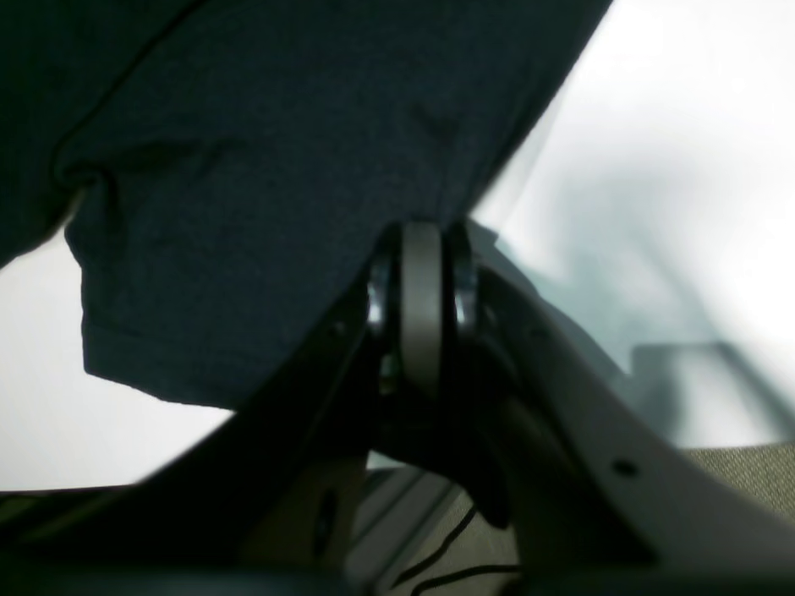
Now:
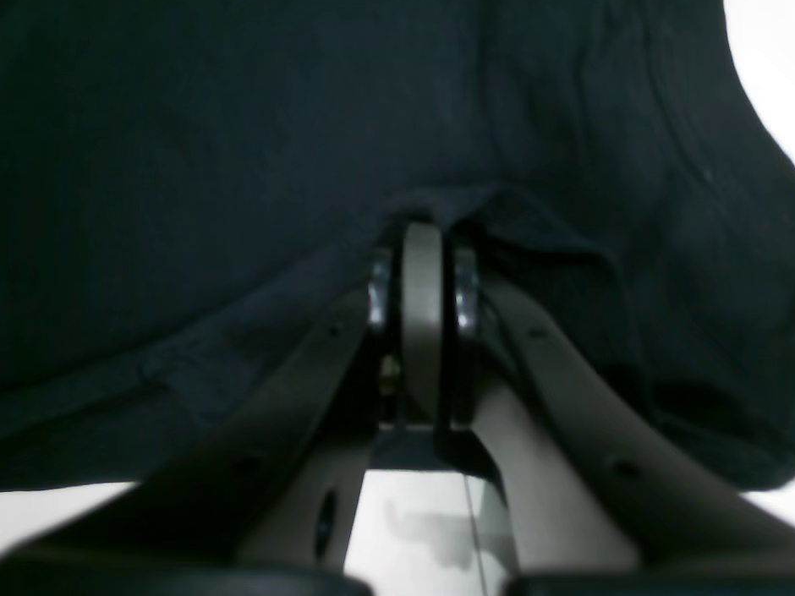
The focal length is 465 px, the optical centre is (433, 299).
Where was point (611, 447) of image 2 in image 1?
on the gripper
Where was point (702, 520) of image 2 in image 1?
on the gripper
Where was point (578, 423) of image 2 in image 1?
on the gripper
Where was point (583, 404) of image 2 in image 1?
on the gripper
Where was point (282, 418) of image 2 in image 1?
on the gripper
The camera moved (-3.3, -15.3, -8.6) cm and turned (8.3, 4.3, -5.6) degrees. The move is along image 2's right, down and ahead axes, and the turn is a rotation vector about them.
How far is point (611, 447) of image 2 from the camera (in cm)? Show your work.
Same point in image 1: it moves with the camera, so can't triangulate
Depth by eye ≈ 6.0 cm
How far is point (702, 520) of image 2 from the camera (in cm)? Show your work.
Same point in image 1: it moves with the camera, so can't triangulate
Depth by eye ≈ 5.1 cm
